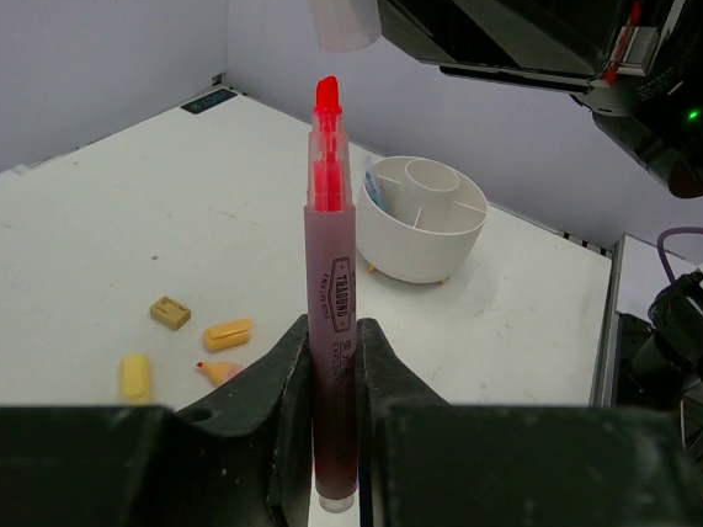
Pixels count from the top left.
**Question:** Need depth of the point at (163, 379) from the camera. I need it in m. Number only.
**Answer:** 0.429

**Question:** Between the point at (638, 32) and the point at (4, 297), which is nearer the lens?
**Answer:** point at (638, 32)

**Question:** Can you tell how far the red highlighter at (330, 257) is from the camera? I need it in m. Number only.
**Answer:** 0.103

